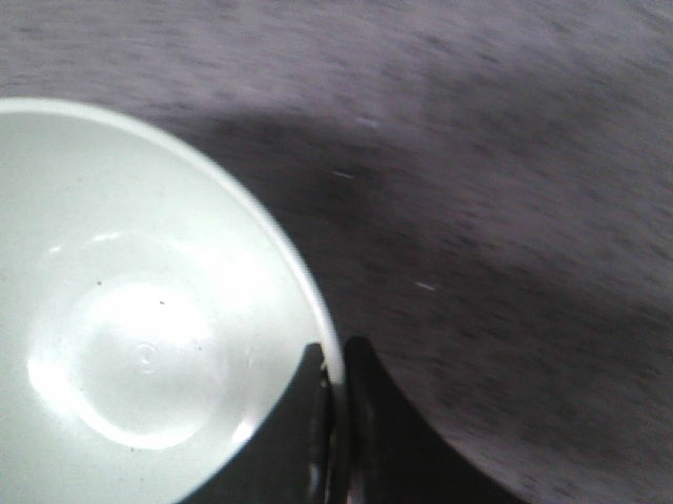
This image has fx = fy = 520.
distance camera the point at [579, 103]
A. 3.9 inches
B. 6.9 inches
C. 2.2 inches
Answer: B
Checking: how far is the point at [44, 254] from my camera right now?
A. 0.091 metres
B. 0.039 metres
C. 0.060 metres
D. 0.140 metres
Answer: D
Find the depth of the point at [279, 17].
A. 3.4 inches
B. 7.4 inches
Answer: B
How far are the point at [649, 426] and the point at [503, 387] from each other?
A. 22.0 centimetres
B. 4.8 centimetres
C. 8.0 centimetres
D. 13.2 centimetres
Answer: B
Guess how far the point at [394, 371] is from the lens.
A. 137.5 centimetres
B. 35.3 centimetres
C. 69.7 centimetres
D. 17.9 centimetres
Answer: D
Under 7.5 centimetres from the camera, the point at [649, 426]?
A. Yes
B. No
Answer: B
